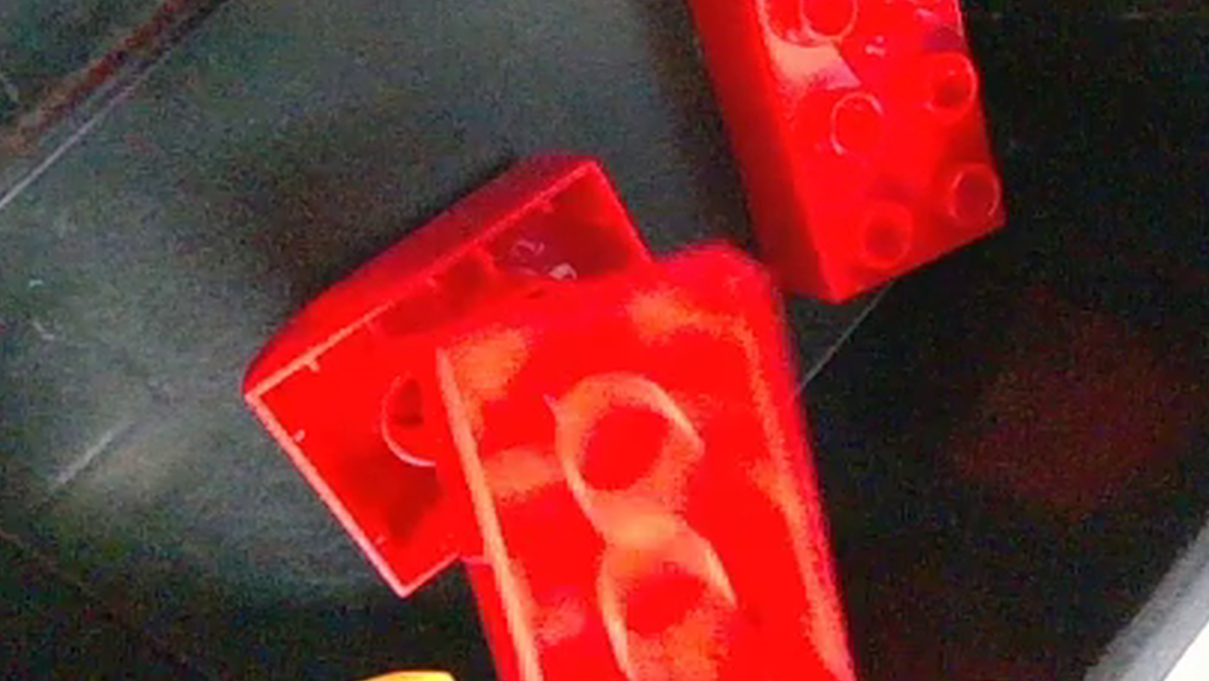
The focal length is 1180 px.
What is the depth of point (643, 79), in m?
0.166
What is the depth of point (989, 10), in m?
0.173
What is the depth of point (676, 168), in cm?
17.1
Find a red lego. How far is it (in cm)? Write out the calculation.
Pixel: (831, 37)
Edge pixels: (734, 145), (975, 76)
Apparent span = sqrt((975 - 734)^2 + (145 - 76)^2) = 251 px
Actual span: about 3.5 cm
Distance = focal length * actual span / apparent span = 1180 * 3.5 / 251 = 16.5 cm
